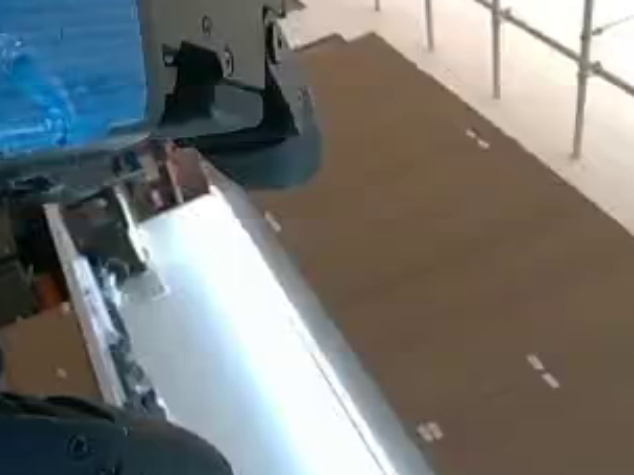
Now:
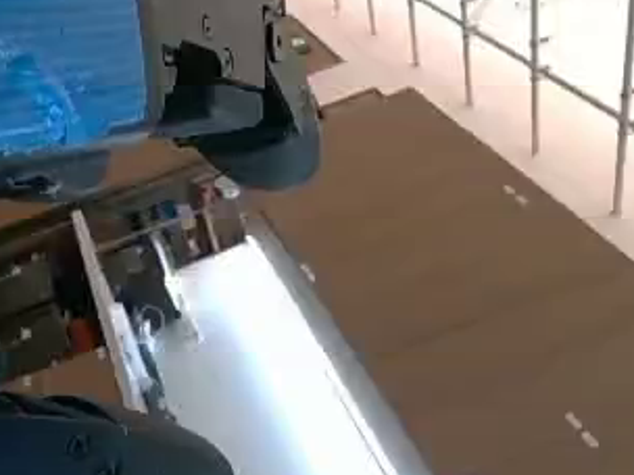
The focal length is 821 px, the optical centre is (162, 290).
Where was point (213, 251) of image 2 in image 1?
[177, 202]
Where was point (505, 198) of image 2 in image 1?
[468, 144]
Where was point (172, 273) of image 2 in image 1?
[135, 226]
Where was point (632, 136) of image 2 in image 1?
[592, 78]
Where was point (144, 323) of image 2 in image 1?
[109, 277]
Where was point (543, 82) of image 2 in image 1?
[504, 25]
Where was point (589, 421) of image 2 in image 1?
[550, 363]
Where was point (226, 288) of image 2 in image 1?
[191, 240]
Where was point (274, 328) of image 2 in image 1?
[239, 278]
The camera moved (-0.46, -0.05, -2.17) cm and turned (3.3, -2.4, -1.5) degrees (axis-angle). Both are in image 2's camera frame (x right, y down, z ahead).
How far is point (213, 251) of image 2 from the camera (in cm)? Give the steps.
In image 1: (177, 202)
Lens distortion: small
With the camera's turn undone = (177, 202) rotated by (-3.3, 2.4, 1.5) degrees = (213, 250)
Disparity in y = 250 - 251 = -1 px, too small to triangulate
Depth ≈ 379.1 cm
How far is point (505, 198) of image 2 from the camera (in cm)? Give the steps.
In image 1: (468, 144)
Lens distortion: small
With the camera's turn undone = (468, 144) rotated by (-3.3, 2.4, 1.5) degrees = (508, 199)
Disparity in x = 508 - 505 = 3 px, too small to triangulate
Depth ≈ 262.8 cm
